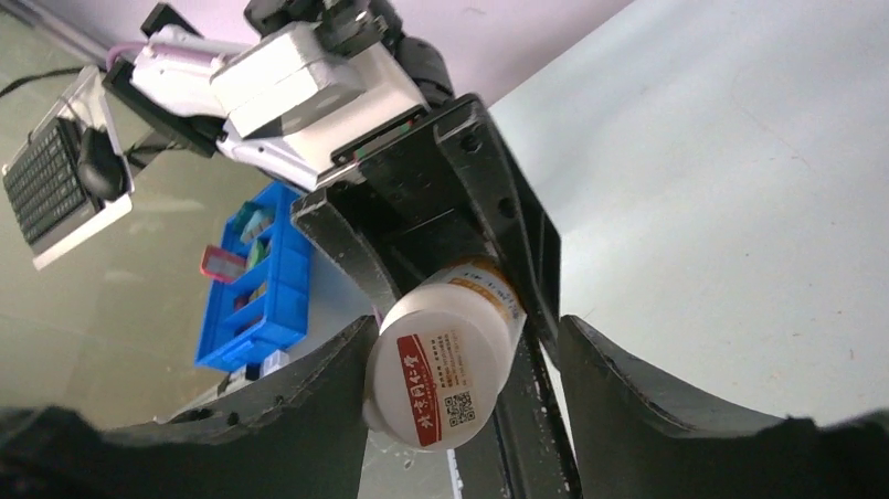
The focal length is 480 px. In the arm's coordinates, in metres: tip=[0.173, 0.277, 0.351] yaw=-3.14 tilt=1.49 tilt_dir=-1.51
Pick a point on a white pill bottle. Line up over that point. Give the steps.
White pill bottle: at (440, 361)
Going straight down, the gripper lands at: (703, 477)
Offset right in the image: about -0.005 m
Offset up in the image: about -0.015 m (as if seen from straight overhead; perspective puts the point's pixel above the landing spot)
Image right, in the arm's axes = (cos(yaw), sin(yaw)) = (cos(-3.14), sin(-3.14)) = (-1.000, -0.002)
Image up, in the arm's axes = (-sin(yaw), cos(yaw)) = (0.002, -1.000)
Move = offset right * image right + offset up * image up = -0.005 * (-1.000, -0.002) + (-0.015) * (0.002, -1.000) = (0.005, 0.015) m
Target = tip + move = (0.173, 0.277) + (0.005, 0.015) = (0.178, 0.292) m
Distance to move = sqrt(0.005^2 + 0.015^2) = 0.016 m
Lined up already (within 0.02 m)? 0.016 < 0.02, so yes
